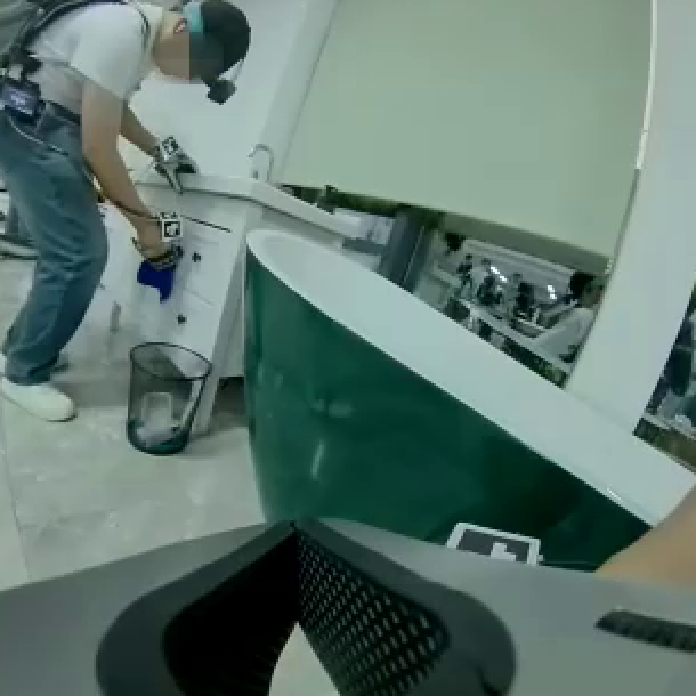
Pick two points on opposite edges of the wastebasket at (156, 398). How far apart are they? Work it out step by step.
Actual size ≈ 21.0 cm
Edges: (127, 396), (200, 402)
Apparent size = √((200 - 127)² + (402 - 396)²) = 73 px
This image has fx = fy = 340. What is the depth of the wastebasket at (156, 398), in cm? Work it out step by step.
Depth = focal length × actual size / apparent size = 340 × 21.0 / 73 = 97.8 cm
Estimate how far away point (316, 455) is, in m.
0.450
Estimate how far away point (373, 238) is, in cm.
160.5
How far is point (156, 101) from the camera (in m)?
2.592
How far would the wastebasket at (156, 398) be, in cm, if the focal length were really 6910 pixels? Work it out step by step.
Depth = focal length × actual size / apparent size = 6910 × 21.0 / 73 = 1987.8 cm
